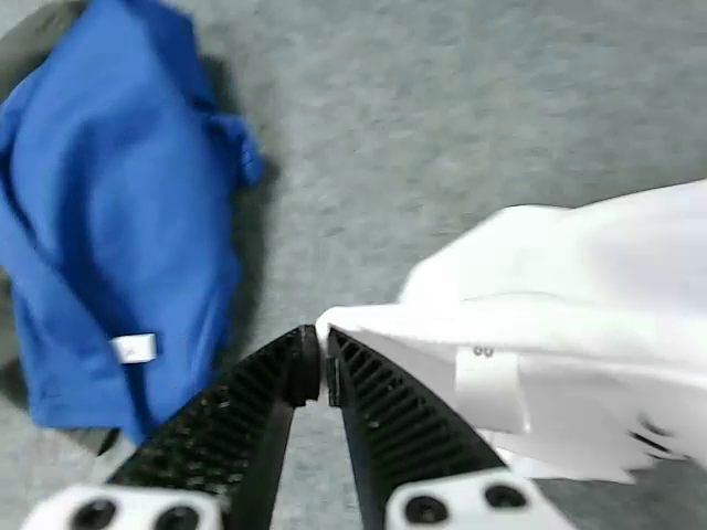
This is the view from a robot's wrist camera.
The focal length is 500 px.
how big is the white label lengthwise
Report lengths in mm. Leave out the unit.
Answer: 20
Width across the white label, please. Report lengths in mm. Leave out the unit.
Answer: 14
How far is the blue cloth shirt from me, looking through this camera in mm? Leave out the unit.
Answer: 247
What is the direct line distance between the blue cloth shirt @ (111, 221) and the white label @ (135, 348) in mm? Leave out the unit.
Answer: 63
